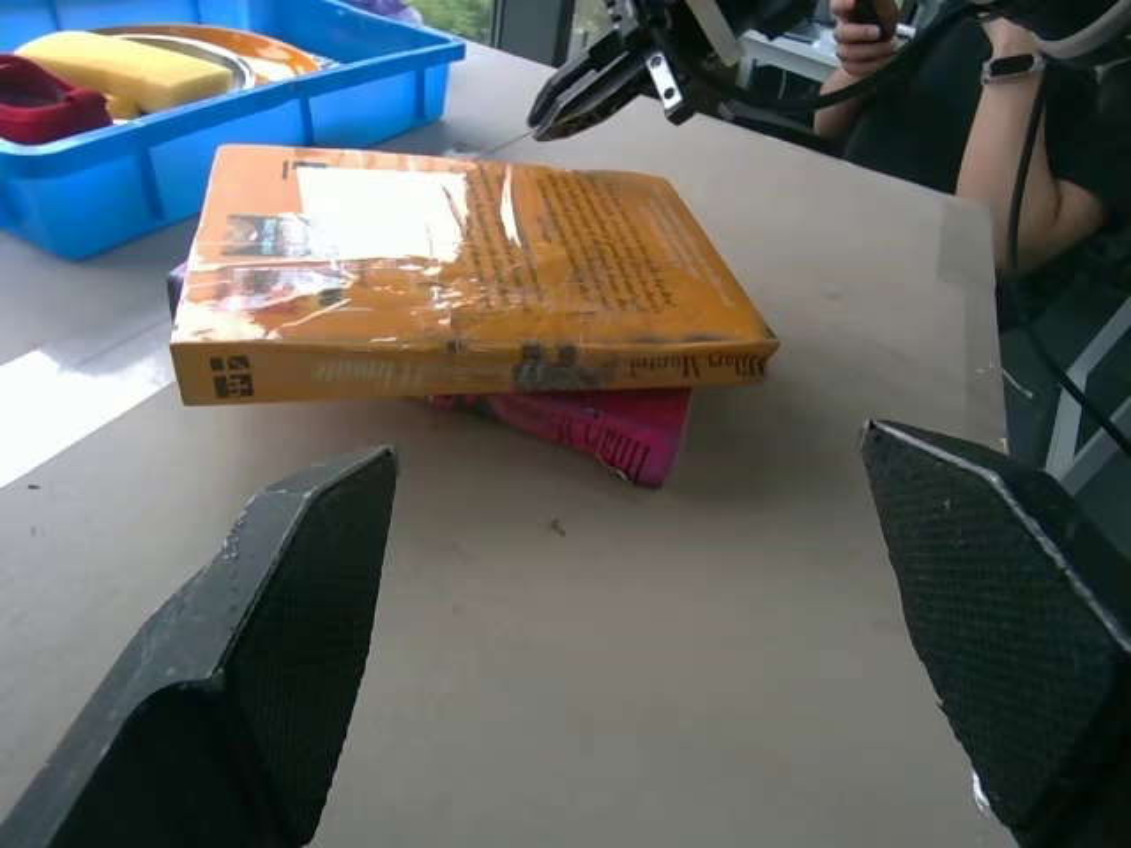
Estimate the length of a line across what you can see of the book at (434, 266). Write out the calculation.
Real span ~ 20.5 cm
Endpoints: (185, 276), (720, 256)
Apparent span = sqrt((720 - 185)**2 + (276 - 256)**2) = 535 px
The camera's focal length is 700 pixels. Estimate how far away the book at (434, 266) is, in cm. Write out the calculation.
Depth = focal length * real span / apparent span = 700 * 20.5 / 535 = 26.8 cm
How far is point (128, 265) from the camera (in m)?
0.31
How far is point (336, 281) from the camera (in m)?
0.23
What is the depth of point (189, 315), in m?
0.21
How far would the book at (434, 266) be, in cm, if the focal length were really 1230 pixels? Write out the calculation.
Depth = focal length * real span / apparent span = 1230 * 20.5 / 535 = 47.1 cm
